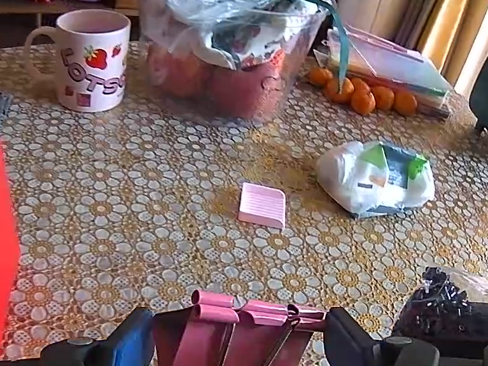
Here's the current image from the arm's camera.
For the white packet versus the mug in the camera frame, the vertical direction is down.
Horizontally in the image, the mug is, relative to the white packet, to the left.
